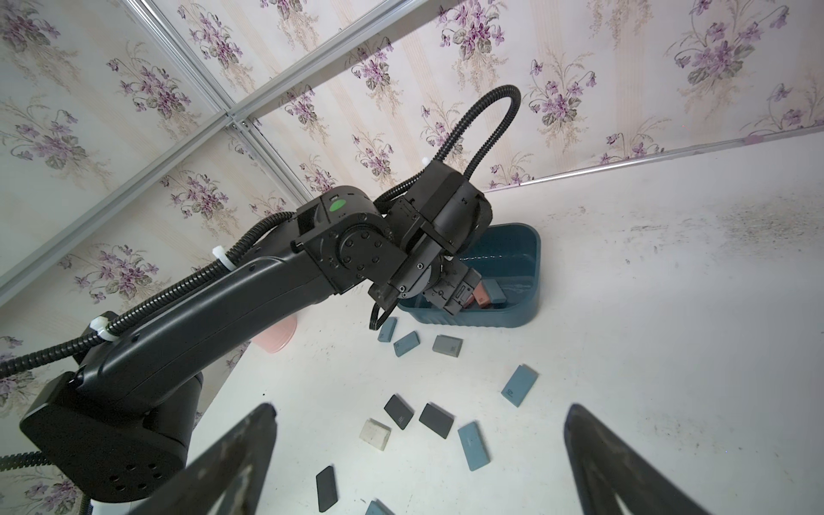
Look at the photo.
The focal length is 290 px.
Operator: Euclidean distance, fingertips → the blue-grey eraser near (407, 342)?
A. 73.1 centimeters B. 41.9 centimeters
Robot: B
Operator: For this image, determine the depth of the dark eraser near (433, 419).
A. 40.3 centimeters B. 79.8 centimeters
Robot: A
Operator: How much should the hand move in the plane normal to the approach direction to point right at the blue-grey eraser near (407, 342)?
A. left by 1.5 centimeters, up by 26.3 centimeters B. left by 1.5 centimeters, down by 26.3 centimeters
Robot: B
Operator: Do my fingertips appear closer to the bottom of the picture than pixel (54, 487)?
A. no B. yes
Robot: A
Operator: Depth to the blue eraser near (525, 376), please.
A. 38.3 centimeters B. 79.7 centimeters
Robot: A
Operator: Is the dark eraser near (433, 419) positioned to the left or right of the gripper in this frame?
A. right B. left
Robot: A
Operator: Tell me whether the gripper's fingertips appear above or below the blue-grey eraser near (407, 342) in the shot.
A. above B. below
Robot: B
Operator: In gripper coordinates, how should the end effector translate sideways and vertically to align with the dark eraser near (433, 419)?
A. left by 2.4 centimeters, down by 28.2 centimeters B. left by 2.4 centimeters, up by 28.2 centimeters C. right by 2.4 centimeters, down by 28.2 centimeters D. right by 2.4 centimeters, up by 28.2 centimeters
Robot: C
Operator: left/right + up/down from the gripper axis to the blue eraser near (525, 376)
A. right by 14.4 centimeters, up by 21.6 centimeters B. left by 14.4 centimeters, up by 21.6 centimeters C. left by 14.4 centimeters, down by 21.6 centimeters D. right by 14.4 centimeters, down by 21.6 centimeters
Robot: D
